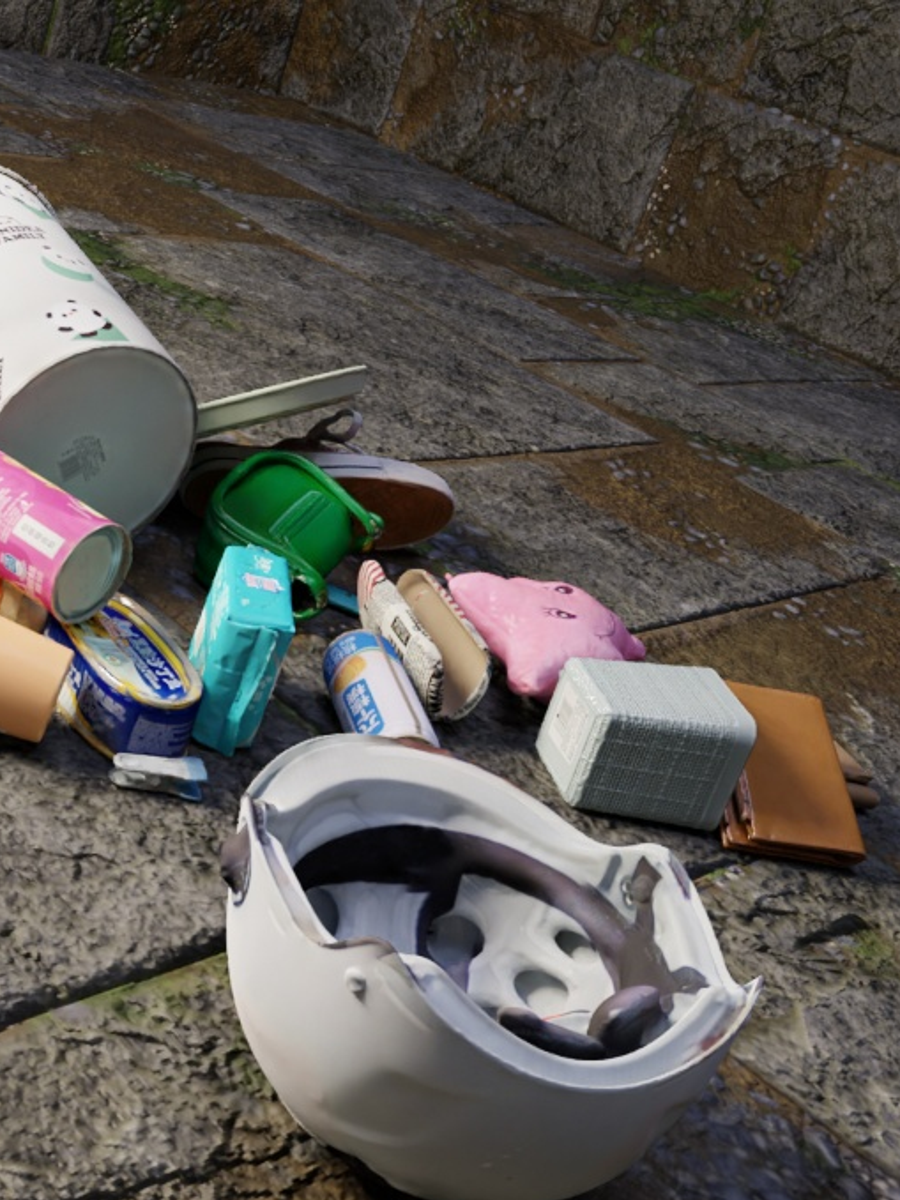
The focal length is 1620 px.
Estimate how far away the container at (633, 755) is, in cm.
110.3
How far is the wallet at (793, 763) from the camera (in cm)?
113.6
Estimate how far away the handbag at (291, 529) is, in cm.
123.7
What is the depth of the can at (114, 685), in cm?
101.2
